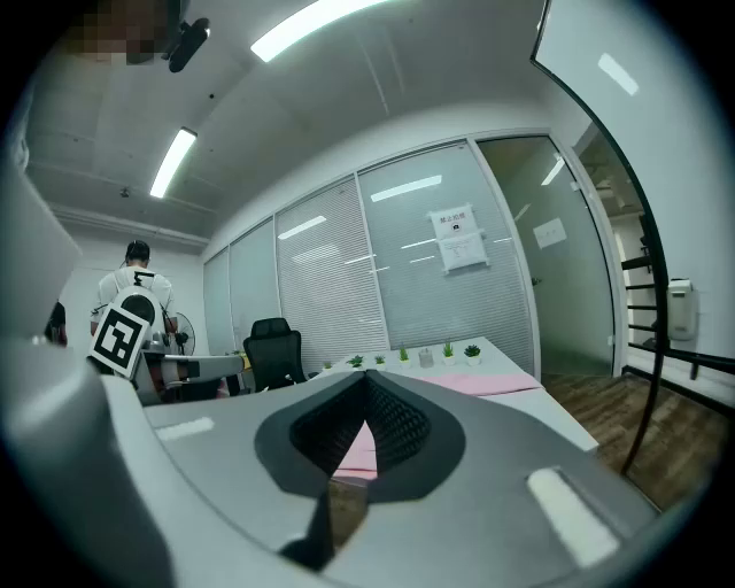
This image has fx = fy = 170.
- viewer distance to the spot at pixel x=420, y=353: 0.81 m
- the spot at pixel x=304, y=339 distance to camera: 1.62 m
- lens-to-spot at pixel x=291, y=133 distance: 1.86 m
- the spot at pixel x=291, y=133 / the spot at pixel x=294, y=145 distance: 0.27 m
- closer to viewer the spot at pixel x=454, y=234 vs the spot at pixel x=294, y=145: the spot at pixel x=454, y=234
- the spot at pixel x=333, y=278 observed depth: 1.54 m
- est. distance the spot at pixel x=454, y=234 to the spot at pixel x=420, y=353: 0.89 m
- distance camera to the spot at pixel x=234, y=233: 2.22 m
